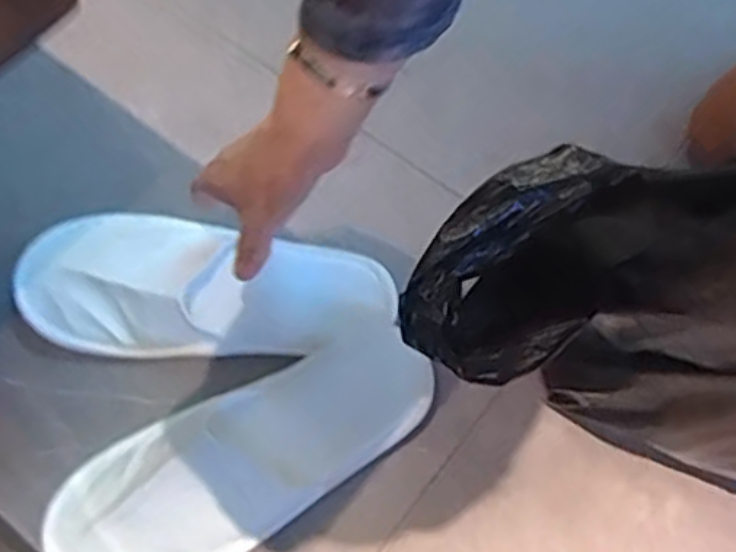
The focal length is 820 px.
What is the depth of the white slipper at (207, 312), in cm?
63.4
